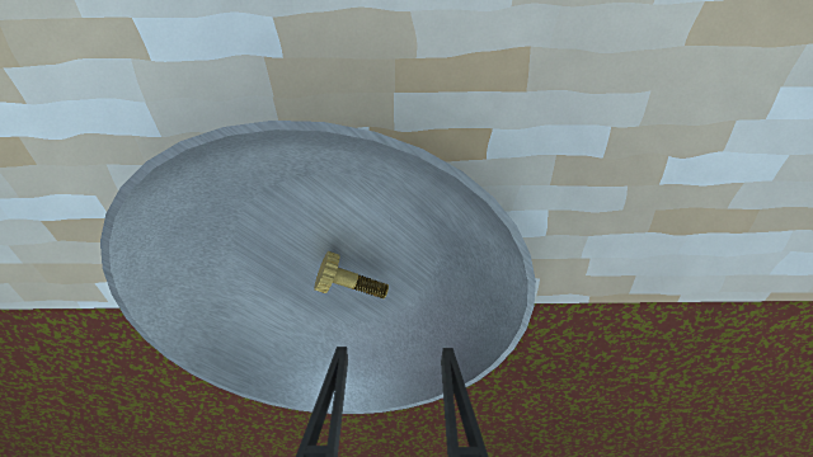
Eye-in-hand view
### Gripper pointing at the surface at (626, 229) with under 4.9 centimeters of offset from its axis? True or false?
False

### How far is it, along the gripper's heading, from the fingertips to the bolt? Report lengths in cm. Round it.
About 8 centimeters

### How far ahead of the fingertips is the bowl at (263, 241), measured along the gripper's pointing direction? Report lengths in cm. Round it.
About 9 centimeters

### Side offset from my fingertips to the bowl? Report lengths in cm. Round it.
6 centimeters left

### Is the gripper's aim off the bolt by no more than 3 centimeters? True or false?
False

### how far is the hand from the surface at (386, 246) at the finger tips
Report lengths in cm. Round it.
About 10 centimeters

